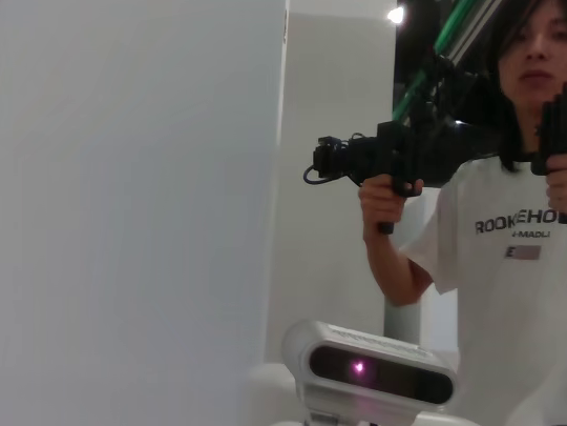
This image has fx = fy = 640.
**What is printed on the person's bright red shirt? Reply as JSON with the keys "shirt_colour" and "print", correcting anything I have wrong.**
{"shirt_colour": "white, not red", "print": "dark lettering"}

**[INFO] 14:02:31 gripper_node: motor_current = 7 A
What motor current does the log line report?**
The log line reports a motor current of 7 A.

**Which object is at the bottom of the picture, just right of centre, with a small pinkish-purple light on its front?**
A silver camera or sensor

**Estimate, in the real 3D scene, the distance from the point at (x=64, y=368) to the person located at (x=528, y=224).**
0.726 metres.

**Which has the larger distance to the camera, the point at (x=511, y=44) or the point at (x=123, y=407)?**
The point at (x=511, y=44).

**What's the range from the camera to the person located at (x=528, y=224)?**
1.035 metres.

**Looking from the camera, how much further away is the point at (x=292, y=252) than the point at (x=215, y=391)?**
0.916 metres.

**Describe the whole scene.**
A person with dark hair stands on the right, gripping black handheld devices. A silver camera-like unit with a glowing pinkish light sits at the bottom, and a large plain pale surface fills the left side. A green bar and a bright light can be seen near the top.

